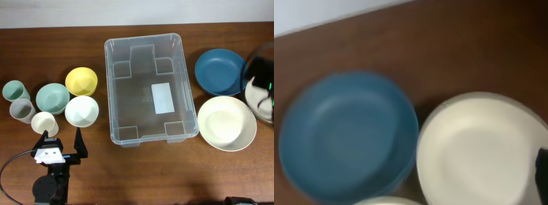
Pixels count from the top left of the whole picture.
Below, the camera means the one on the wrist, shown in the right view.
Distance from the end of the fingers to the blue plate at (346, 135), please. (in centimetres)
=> 36.6 centimetres
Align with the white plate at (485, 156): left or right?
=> Right
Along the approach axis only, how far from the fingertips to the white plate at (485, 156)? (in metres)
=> 0.255 metres
